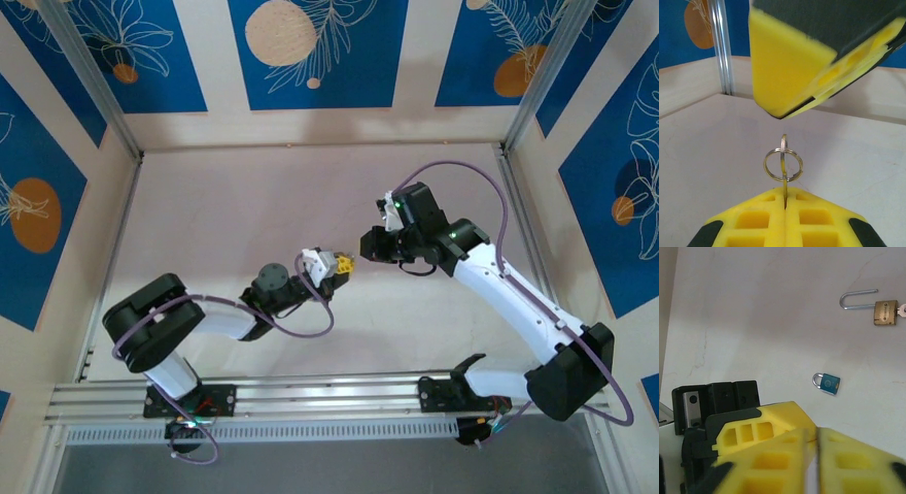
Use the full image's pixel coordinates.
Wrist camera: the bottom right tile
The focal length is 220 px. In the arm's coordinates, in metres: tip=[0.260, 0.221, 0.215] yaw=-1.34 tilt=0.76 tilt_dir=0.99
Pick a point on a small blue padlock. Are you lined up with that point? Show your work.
Small blue padlock: pixel (827, 383)
Spot straight below the gripper: (903, 397)
Offset right in the picture ~ -0.099 m
Offset up in the picture ~ 0.014 m
Picture right, in the arm's axes = (cos(yaw), sin(yaw)) = (cos(-1.34), sin(-1.34)) = (0.229, -0.973)
Picture up, in the arm's axes = (-sin(yaw), cos(yaw)) = (0.973, 0.229)
Move = offset right * picture right + offset up * picture up = -0.099 * (0.229, -0.973) + 0.014 * (0.973, 0.229) = (-0.009, 0.100) m
New position = tip + move = (0.260, 0.221) + (-0.009, 0.100) = (0.251, 0.321) m
Length of the move = sqrt((-0.009)**2 + 0.100**2) = 0.100 m
Lined up (within 0.02 m)? 0.100 >= 0.02, so no
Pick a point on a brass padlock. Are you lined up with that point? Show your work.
Brass padlock: pixel (885, 312)
Spot straight below the gripper: (903, 397)
Offset right in the picture ~ -0.017 m
Offset up in the picture ~ 0.104 m
Picture right, in the arm's axes = (cos(yaw), sin(yaw)) = (cos(-1.34), sin(-1.34)) = (0.229, -0.973)
Picture up, in the arm's axes = (-sin(yaw), cos(yaw)) = (0.973, 0.229)
Move = offset right * picture right + offset up * picture up = -0.017 * (0.229, -0.973) + 0.104 * (0.973, 0.229) = (0.097, 0.040) m
New position = tip + move = (0.260, 0.221) + (0.097, 0.040) = (0.357, 0.261) m
Length of the move = sqrt(0.097**2 + 0.040**2) = 0.105 m
Lined up (within 0.02 m)? 0.105 >= 0.02, so no
